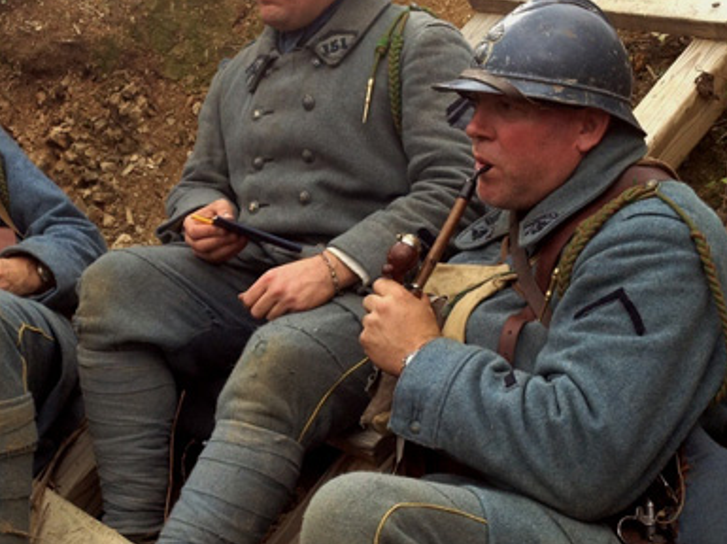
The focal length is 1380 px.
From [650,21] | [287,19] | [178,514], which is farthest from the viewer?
[650,21]

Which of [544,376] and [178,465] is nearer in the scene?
[544,376]

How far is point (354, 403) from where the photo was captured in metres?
3.69

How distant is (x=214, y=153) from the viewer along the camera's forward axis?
4.35 metres

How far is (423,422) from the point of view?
9.53 ft

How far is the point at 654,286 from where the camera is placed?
278 cm

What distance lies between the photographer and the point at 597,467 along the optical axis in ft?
8.98

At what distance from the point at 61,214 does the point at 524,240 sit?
6.16 feet

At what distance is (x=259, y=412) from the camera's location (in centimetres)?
348

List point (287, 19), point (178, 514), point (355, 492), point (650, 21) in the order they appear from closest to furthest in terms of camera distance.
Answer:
point (355, 492)
point (178, 514)
point (287, 19)
point (650, 21)

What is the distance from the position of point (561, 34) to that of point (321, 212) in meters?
1.18

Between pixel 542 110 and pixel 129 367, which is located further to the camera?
pixel 129 367

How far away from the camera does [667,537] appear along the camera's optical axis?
2.83 meters

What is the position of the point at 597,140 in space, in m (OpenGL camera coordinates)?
(0.51, 0.29, -3.07)

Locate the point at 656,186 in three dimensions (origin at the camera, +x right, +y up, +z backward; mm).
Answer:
(604, 177, -2917)

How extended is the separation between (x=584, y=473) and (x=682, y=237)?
512 millimetres

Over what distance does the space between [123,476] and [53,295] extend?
0.64 m

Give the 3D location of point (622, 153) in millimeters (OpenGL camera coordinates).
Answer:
(562, 257, -3069)

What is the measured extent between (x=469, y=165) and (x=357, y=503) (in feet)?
4.82

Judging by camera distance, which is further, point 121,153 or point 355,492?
point 121,153

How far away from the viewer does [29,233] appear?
4397 millimetres

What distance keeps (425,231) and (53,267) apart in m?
1.15

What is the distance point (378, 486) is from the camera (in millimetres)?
2671
